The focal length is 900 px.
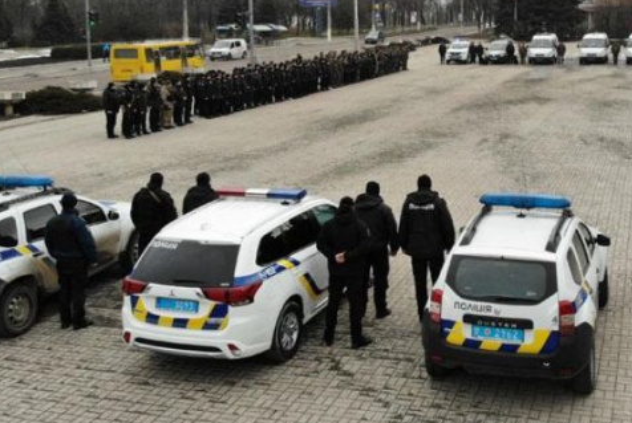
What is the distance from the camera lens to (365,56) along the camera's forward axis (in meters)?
41.1

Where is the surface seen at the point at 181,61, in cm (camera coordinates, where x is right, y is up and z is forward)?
(-726, 809, 4852)

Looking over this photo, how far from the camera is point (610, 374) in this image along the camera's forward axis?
8.56 m

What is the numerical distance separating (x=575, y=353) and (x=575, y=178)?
11.5 metres

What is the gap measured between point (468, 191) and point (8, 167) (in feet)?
36.4

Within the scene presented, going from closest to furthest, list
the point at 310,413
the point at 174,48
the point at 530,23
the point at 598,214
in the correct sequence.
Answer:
the point at 310,413 < the point at 598,214 < the point at 174,48 < the point at 530,23

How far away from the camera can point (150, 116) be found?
26.3 metres

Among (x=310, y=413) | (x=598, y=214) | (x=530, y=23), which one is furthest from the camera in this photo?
(x=530, y=23)

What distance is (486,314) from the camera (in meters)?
7.86

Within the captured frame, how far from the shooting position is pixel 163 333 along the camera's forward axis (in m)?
8.68

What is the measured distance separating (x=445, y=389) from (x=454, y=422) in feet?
2.31

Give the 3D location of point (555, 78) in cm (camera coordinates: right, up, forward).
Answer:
(1063, 589, 3952)

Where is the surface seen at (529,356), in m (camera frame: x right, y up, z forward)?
(1.84, -1.25, 7.70)

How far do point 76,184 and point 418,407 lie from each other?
1273 cm

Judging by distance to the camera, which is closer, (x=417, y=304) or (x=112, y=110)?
(x=417, y=304)

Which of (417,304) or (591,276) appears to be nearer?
(591,276)

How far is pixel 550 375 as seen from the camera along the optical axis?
7.69 metres

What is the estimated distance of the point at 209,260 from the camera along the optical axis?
8.82 metres

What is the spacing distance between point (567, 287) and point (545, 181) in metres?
10.9

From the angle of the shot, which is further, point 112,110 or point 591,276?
point 112,110

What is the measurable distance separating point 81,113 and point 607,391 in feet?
90.9

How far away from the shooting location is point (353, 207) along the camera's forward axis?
966 cm

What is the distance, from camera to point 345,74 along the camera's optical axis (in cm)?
3877
